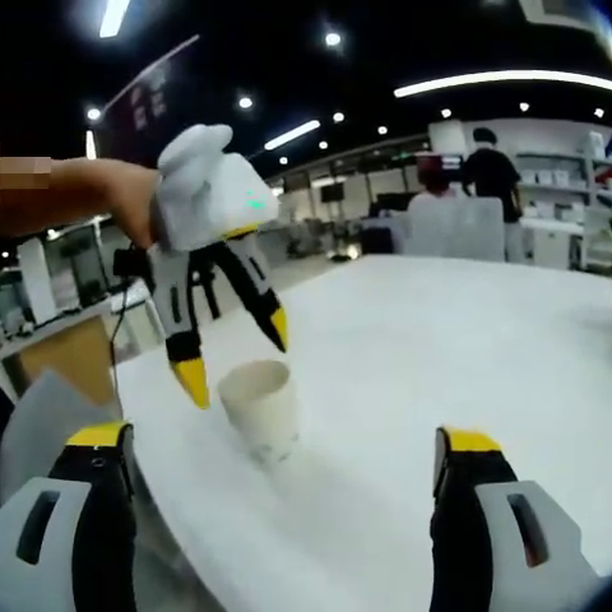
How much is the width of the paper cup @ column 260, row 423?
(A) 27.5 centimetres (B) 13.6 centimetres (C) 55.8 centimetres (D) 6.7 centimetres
(D) 6.7 centimetres
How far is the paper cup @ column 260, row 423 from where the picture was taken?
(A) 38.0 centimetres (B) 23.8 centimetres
(B) 23.8 centimetres
